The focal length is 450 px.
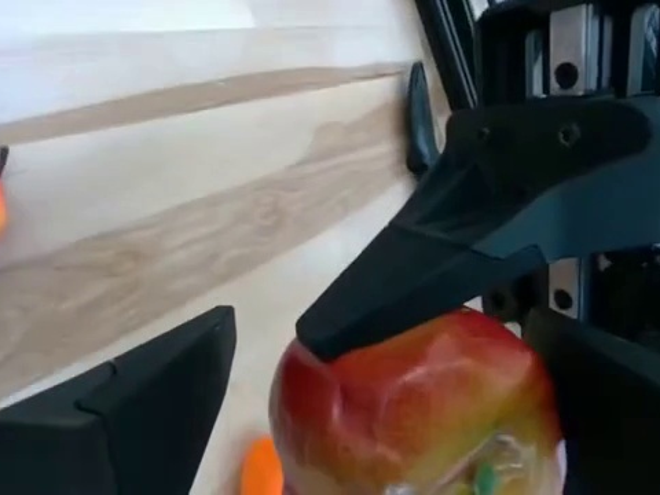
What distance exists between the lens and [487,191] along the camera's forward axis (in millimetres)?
115

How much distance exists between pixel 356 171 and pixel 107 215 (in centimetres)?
17.2

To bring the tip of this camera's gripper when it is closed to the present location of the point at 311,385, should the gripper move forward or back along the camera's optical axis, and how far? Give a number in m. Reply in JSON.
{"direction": "back", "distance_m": 0.024}

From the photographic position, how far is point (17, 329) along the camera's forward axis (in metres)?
0.172

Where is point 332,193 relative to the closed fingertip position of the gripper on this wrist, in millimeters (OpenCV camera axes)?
(-12, -55, 191)

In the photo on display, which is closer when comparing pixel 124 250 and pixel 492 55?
pixel 492 55

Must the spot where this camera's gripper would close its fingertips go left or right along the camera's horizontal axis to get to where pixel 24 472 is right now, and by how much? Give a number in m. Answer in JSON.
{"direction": "left", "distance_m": 0.045}

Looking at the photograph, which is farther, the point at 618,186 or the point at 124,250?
the point at 124,250

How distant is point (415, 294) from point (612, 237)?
44 millimetres

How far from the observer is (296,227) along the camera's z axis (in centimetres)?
27.3

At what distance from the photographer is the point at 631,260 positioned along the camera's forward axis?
0.116 metres

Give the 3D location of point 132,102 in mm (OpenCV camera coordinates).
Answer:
(-94, -69, 217)

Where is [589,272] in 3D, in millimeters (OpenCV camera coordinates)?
(73, 7, 123)

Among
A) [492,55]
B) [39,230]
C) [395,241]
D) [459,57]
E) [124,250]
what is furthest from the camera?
[459,57]

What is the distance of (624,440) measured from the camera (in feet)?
0.242

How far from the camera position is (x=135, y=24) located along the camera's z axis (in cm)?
22.3

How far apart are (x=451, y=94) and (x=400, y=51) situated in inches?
2.77

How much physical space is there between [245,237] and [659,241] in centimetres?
19.5

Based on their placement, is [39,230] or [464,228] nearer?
[464,228]

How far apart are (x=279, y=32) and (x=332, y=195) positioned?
4.34 inches

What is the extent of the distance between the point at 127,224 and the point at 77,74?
0.229 ft

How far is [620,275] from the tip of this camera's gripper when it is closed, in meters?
0.068

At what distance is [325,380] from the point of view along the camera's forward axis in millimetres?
84

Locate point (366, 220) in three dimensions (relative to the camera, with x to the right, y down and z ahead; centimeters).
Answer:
(2.6, -1.9, 31.8)

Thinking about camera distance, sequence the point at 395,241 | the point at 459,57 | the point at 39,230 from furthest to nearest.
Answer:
the point at 459,57 > the point at 39,230 > the point at 395,241

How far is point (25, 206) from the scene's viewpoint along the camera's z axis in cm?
18.1

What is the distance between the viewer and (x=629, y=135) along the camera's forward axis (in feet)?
0.281
